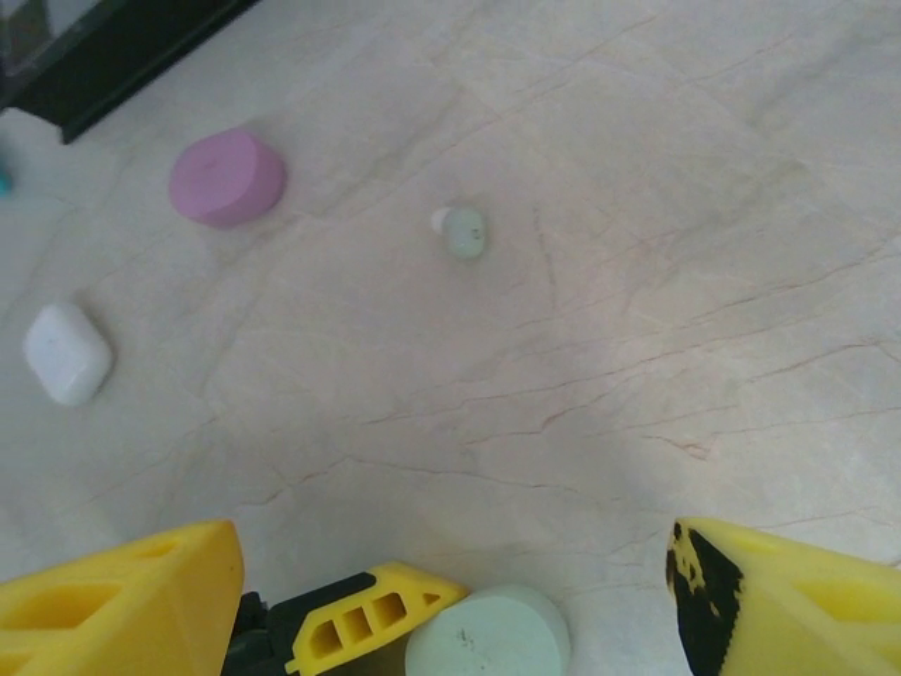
So in this frame, is the gripper off to the right or the left of the white case seen at (66, 352)?

Right.

Should the gripper move up or down in the image if it needs to get away from the pink-purple case seen at (225, 176)?

Down.

Name the horizontal side of the pink-purple case seen at (225, 176), as seen in the picture, where the gripper is.

Right.

Imagine someone sliding the white case seen at (66, 352) over to the tiny pale earbud. Right or left, in the image?

Right.

The direction from the tiny pale earbud to the white case seen at (66, 352) in the image: down or up?

Down.

